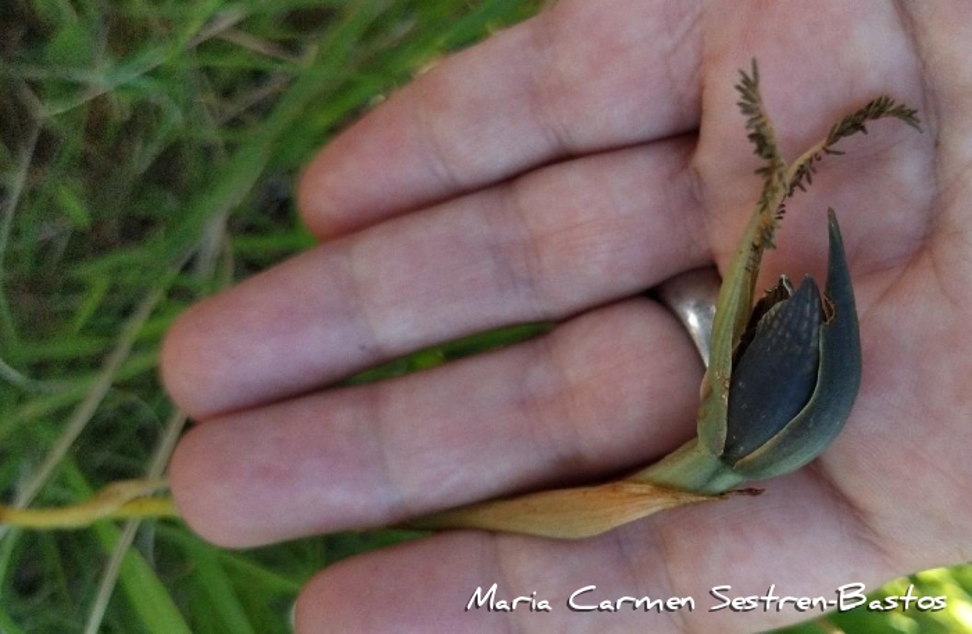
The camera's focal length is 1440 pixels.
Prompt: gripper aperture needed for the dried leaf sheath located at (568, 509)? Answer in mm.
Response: 7

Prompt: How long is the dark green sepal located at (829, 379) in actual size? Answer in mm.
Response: 36

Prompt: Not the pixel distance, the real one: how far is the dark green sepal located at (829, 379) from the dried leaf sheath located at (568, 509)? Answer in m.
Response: 0.045

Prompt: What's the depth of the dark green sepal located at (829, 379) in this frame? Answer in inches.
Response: 7.6

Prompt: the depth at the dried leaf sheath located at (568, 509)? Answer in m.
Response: 0.214

